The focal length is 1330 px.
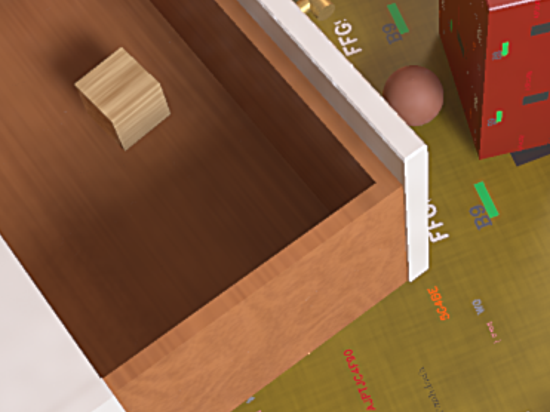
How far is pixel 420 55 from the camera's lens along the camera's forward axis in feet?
2.946

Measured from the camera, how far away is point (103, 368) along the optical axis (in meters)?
0.659

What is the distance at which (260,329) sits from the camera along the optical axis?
0.590 m

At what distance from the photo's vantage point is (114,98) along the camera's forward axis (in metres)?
0.688

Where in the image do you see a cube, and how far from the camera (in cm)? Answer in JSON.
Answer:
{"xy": [123, 98], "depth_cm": 68.7}

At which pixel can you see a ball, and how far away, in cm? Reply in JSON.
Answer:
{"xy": [414, 94], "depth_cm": 84.2}

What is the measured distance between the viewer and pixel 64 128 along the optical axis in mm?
721

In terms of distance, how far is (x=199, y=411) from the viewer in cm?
61.9

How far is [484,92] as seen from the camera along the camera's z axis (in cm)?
78.1
